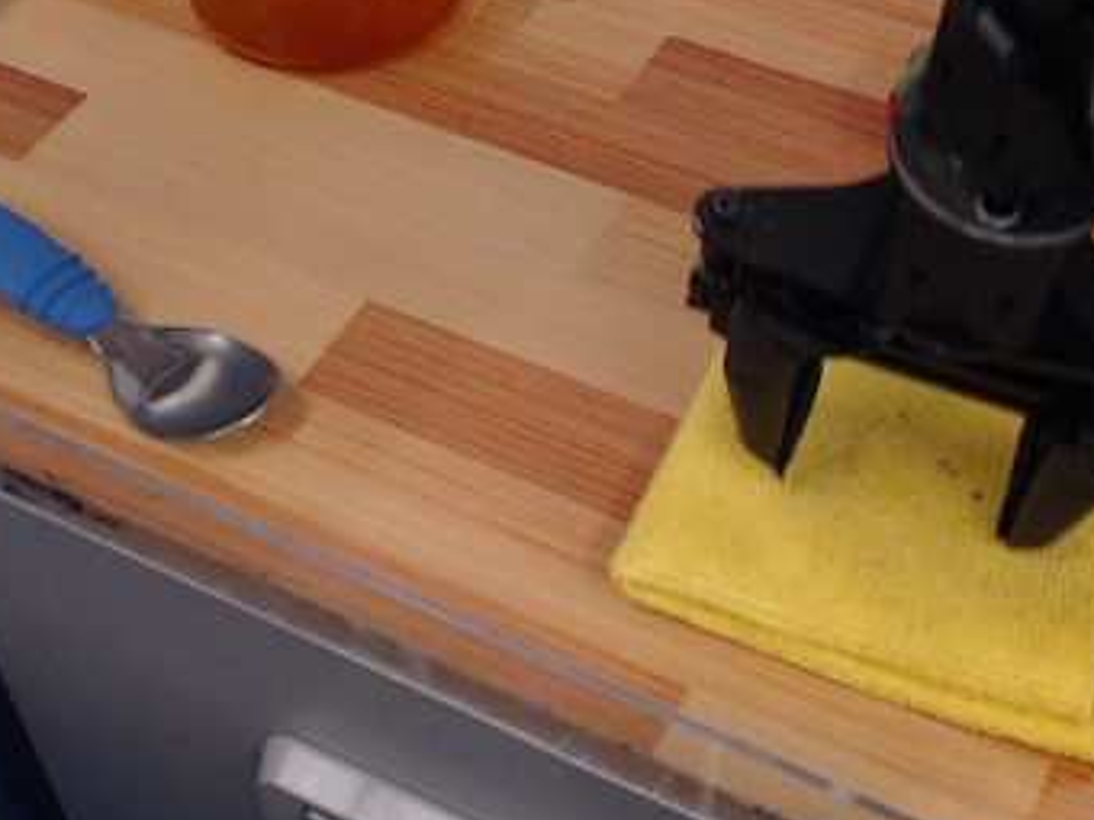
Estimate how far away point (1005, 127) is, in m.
0.30
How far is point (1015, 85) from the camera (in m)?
0.29
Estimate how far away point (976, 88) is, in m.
0.31
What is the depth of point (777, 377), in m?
0.38
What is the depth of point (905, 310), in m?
0.35
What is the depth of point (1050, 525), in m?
0.39
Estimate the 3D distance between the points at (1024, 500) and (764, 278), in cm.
7.0
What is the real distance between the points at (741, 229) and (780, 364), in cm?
3.0
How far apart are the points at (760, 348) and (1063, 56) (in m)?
0.10
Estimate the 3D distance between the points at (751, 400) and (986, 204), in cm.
9.2
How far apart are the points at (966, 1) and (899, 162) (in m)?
0.03
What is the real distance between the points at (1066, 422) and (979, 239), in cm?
6.7
